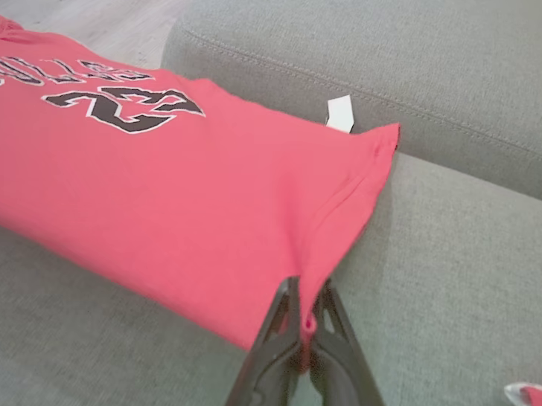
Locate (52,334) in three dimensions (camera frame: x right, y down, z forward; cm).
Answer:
(-10.4, 6.3, 17.4)

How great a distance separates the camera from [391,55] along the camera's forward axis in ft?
1.458

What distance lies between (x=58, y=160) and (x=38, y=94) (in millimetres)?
81

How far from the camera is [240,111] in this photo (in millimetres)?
278

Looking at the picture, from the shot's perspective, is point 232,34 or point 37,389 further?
point 232,34

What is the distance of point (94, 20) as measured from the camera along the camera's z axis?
1.204 metres

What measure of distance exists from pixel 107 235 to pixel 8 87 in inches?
6.27

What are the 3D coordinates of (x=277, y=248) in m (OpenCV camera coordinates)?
(0.003, 0.020, 0.160)

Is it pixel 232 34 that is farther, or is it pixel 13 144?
pixel 232 34

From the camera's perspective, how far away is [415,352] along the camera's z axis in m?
0.179

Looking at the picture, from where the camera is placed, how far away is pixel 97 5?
1.265m

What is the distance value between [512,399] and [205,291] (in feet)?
0.507

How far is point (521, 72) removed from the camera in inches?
17.80

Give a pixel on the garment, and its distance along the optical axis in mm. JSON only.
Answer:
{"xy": [123, 177], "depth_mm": 197}

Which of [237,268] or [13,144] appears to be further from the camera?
[13,144]

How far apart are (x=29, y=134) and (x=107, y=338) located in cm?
12.2

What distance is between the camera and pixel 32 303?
18.5 cm

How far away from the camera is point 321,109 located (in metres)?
0.444
